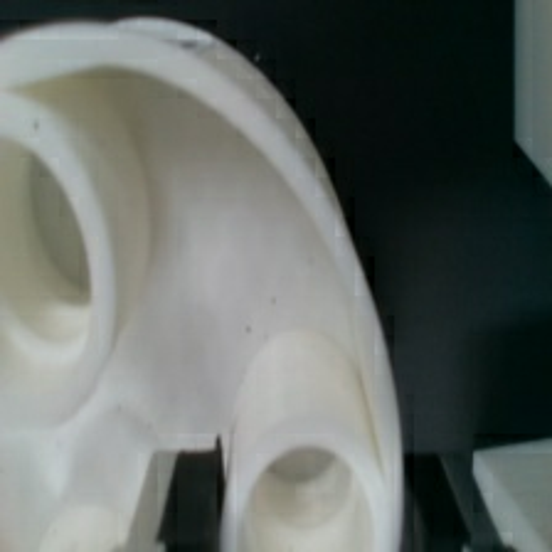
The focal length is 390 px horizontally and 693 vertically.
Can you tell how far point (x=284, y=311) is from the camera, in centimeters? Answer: The camera sees point (x=284, y=311) at a depth of 8.2 cm.
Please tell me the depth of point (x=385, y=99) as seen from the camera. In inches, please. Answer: Measured from the camera, point (x=385, y=99) is 3.5 in away.
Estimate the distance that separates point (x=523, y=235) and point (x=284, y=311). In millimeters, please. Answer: A straight line from point (x=523, y=235) to point (x=284, y=311) would be 61 mm long.
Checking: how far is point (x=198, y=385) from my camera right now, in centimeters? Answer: From the lens, point (x=198, y=385) is about 8.6 cm away.
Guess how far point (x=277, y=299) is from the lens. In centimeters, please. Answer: From the lens, point (x=277, y=299) is about 8.2 cm away.
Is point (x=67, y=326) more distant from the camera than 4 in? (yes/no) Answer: No
